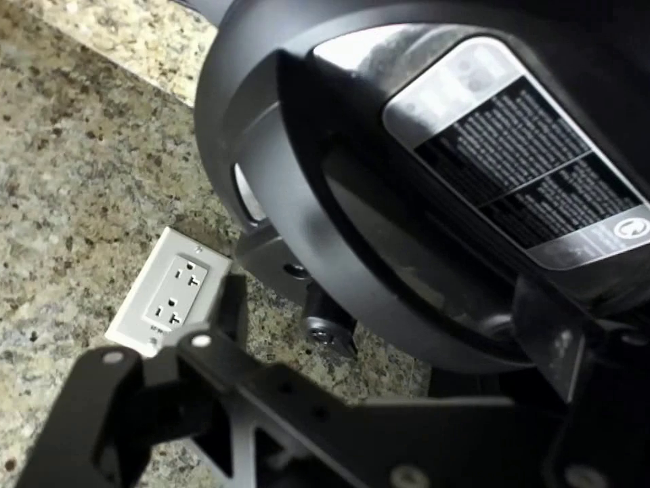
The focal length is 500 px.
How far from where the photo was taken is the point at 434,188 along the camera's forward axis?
7.77 inches

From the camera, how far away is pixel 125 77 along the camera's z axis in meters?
0.52

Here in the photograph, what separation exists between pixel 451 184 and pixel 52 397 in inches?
13.15

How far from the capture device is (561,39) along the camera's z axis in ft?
0.48

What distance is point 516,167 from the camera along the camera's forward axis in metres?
0.18

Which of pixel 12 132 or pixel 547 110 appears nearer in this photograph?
pixel 547 110

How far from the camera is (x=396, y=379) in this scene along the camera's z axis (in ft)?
1.75

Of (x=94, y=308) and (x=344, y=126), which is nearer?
(x=344, y=126)

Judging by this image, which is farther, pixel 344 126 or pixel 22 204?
pixel 22 204

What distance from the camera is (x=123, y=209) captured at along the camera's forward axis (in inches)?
18.11

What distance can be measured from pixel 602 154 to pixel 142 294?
1.189 ft

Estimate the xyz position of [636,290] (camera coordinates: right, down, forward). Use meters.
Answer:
(0.129, 0.019, 0.216)

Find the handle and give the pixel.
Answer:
(325, 231)

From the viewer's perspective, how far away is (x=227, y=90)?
186mm

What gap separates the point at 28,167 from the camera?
43.1 cm

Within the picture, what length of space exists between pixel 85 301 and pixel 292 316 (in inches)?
7.70

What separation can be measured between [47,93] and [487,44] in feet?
1.50

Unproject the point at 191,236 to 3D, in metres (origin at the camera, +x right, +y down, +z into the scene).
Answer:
(-0.132, -0.008, 0.481)
